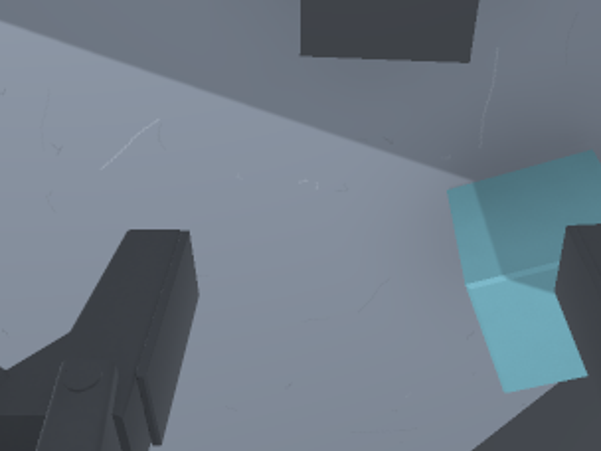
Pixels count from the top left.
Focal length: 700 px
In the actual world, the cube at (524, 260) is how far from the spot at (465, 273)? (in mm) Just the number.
17
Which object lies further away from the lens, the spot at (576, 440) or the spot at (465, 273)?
spot at (576, 440)
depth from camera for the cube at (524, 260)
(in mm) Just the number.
194
